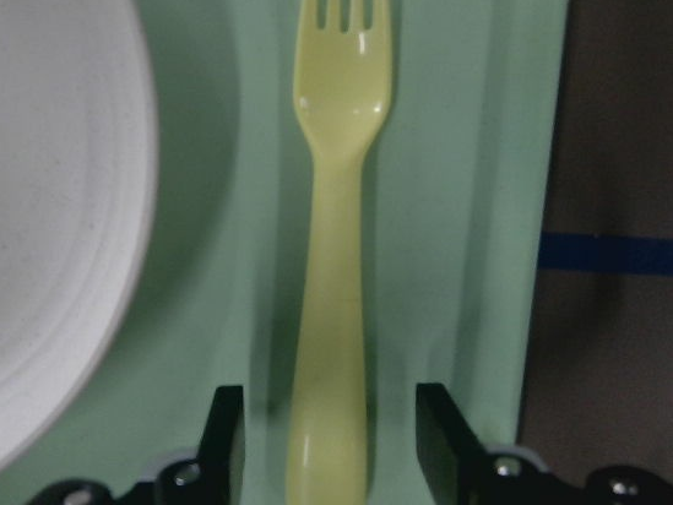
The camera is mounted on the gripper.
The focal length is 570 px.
aim check on the plate @ column 23, row 113, tolerance 5cm
(yes/no) No
Distance of the plate @ column 23, row 113 from the lens (cm)? Approximately 15.6cm
